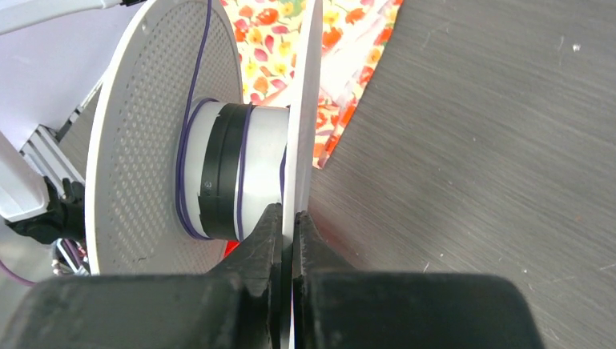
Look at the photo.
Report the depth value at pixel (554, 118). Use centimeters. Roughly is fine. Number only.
42
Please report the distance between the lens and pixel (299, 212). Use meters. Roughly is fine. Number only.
0.13
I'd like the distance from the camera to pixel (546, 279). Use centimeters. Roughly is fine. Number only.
39
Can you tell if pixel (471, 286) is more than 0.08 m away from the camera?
No.
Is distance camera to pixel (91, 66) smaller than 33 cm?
No.
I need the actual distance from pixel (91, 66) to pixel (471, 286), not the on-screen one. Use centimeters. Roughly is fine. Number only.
93
